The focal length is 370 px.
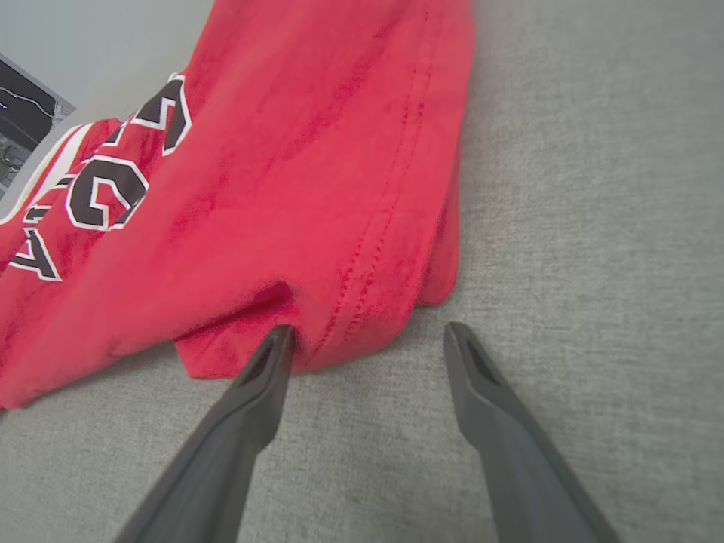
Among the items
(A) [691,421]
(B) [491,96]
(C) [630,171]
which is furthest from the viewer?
(B) [491,96]

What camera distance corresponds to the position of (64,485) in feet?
0.519

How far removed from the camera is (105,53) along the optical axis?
723 millimetres

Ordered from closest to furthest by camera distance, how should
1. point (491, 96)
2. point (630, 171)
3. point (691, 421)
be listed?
point (691, 421) < point (630, 171) < point (491, 96)

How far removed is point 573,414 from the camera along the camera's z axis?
7.9cm

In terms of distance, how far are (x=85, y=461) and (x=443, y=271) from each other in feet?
0.573

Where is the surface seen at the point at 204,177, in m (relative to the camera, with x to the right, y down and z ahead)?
(-0.057, -0.033, 0.135)

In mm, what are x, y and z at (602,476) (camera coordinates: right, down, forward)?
(50, 42, 72)

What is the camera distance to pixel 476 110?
134mm

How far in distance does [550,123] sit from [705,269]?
0.062 m

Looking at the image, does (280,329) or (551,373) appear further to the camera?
(280,329)

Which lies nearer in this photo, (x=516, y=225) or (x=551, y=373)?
(x=551, y=373)

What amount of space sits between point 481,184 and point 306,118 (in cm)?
6.3

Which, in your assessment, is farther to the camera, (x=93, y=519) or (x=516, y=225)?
(x=93, y=519)

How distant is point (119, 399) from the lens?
0.512 ft

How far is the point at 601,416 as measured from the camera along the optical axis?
7.7cm

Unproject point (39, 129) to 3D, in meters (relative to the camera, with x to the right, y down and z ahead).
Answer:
(-1.088, -0.480, 1.261)

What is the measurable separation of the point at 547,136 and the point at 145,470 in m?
0.183

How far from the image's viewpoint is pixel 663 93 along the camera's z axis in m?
0.105

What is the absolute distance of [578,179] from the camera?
0.105 metres

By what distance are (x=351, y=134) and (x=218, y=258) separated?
6.0 cm

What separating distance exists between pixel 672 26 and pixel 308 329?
0.143 m

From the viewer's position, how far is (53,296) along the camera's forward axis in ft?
0.644
